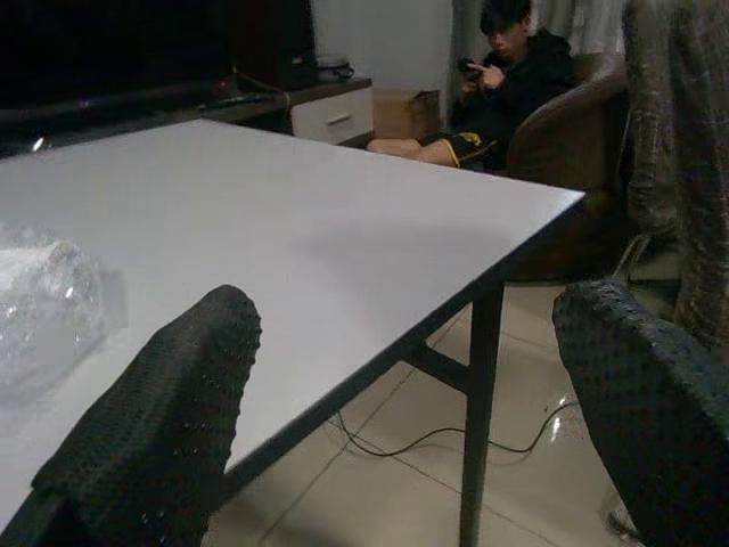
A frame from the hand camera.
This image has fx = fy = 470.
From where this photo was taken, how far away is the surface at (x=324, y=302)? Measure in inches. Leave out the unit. 12.5
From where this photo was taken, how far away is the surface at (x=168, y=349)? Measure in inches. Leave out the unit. 2.8
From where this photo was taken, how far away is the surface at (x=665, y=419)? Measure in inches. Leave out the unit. 2.6
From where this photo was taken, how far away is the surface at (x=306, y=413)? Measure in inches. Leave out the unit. 9.2
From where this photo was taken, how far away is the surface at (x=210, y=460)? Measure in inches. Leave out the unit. 2.9
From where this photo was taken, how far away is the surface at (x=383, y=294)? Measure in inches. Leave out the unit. 12.7
